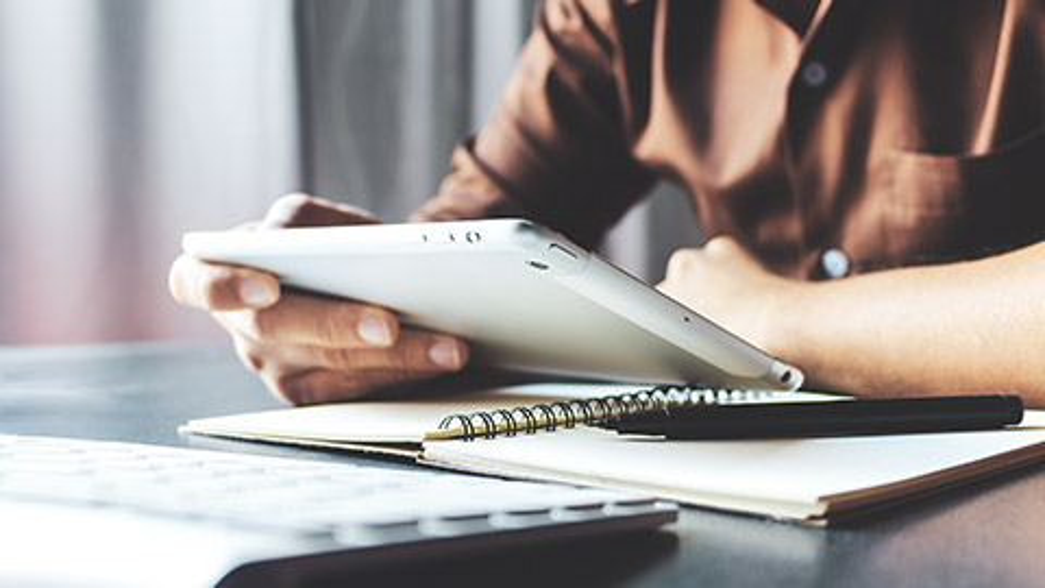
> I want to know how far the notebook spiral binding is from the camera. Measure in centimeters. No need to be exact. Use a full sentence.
From the lens, the notebook spiral binding is about 50 centimetres away.
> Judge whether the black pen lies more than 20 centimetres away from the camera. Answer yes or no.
yes
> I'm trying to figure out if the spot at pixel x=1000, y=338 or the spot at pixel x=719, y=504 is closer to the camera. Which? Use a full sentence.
The spot at pixel x=1000, y=338 and the spot at pixel x=719, y=504 differ in depth, and the closer of them is the spot at pixel x=719, y=504.
